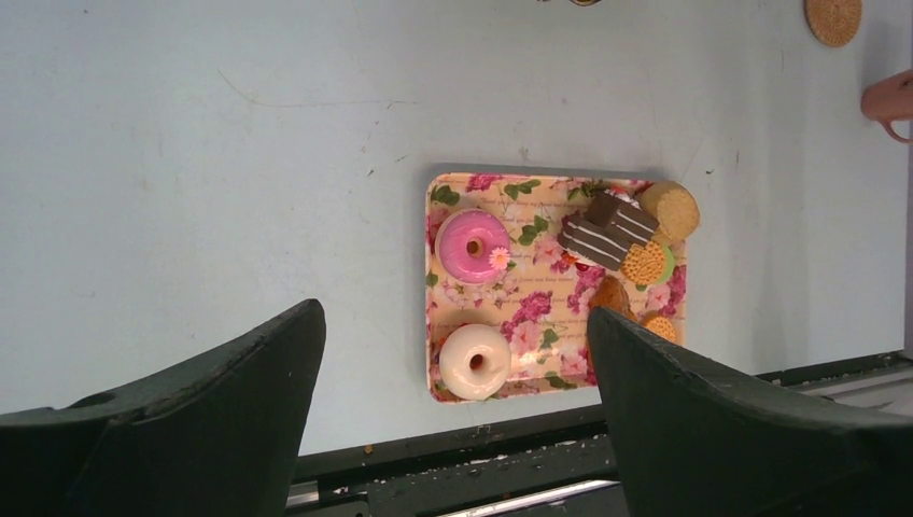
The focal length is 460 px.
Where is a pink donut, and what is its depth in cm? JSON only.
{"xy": [474, 232], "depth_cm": 40.9}
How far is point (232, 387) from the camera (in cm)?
8.8
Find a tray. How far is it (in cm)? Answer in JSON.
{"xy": [543, 290], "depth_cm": 46.5}
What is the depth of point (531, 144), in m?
0.459
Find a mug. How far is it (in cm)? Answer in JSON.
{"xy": [888, 94], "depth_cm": 57.9}
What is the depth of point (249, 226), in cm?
38.1
